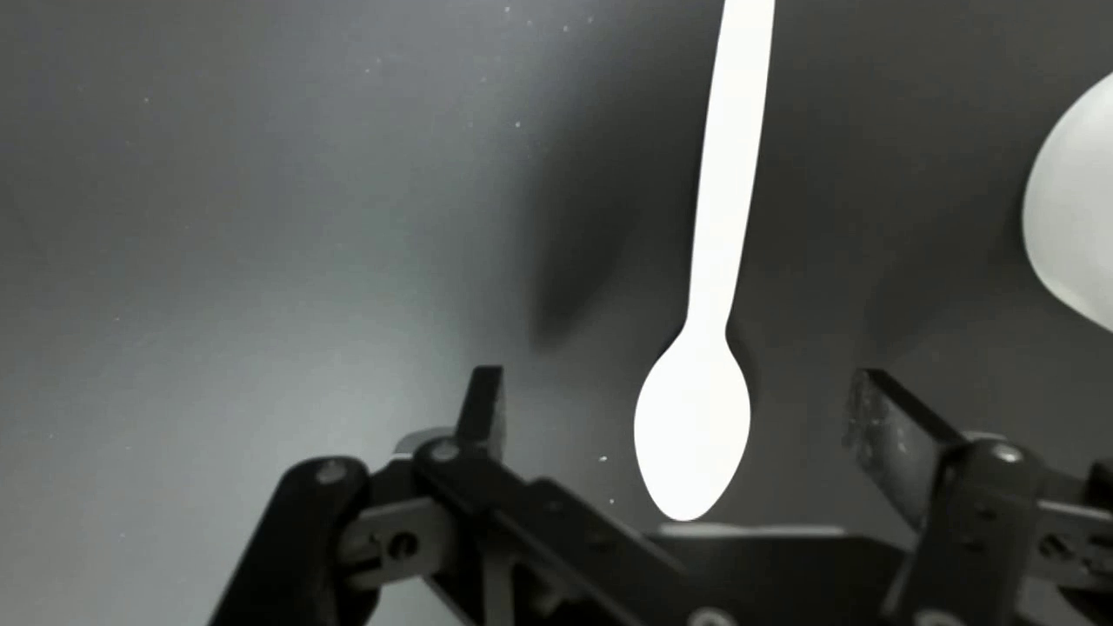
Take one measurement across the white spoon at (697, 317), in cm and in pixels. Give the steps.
Real size ≈ 12.1 cm
Endpoints: (686, 520), (711, 82)
Size in the image = √((711 - 686)² + (520 - 82)²) = 439 px
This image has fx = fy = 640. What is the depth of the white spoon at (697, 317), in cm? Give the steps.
Depth = focal length · real size / size in the image = 640 · 12.1 / 439 = 17.6 cm
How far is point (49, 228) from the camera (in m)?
0.18
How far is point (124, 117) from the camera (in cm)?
16.8
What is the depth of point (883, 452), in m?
0.14
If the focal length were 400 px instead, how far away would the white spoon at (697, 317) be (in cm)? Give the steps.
Depth = focal length · real size / size in the image = 400 · 12.1 / 439 = 11.0 cm
